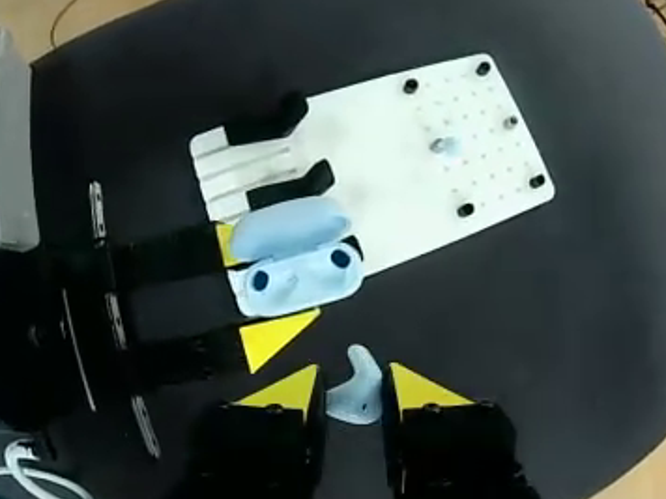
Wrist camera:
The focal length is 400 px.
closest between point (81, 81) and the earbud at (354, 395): The earbud at (354, 395)
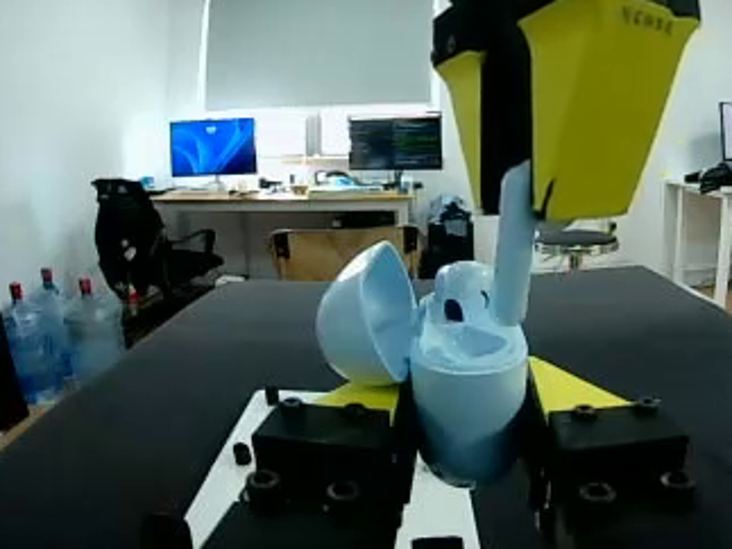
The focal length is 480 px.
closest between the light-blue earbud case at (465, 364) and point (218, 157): The light-blue earbud case at (465, 364)
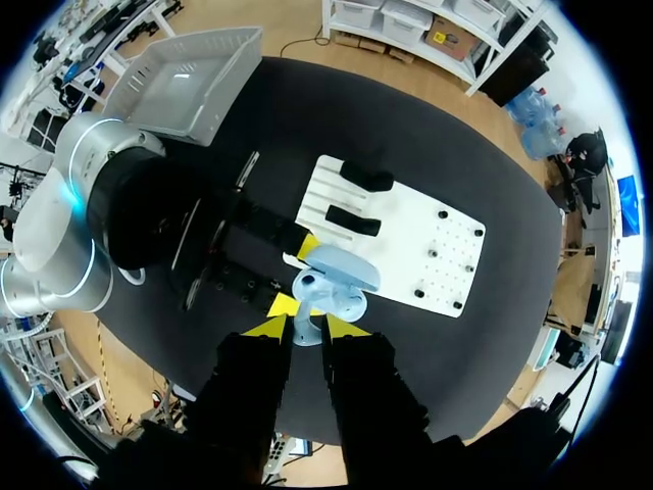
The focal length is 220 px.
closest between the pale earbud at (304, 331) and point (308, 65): The pale earbud at (304, 331)
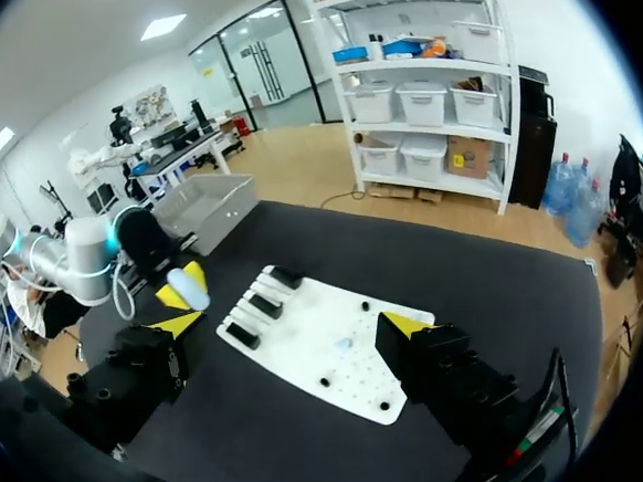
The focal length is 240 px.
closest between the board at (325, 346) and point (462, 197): The board at (325, 346)
